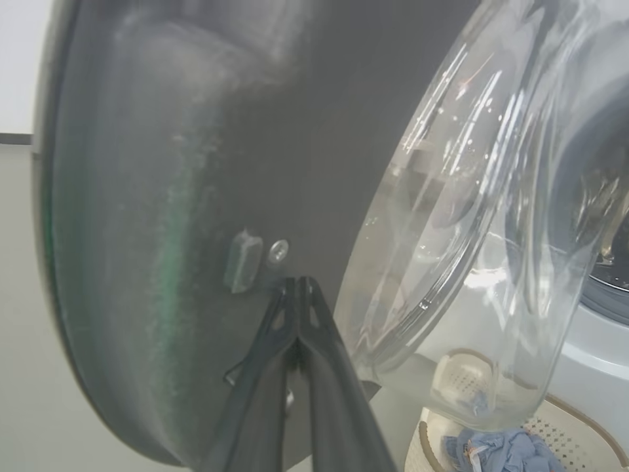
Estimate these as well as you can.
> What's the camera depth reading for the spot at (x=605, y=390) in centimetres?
47.7
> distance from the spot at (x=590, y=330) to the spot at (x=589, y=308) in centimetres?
3.2
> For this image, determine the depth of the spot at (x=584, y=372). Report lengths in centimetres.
48.4
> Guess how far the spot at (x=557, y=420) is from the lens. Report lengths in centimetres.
51.9
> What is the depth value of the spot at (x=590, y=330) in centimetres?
46.5
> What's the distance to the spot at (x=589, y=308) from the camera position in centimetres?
46.1
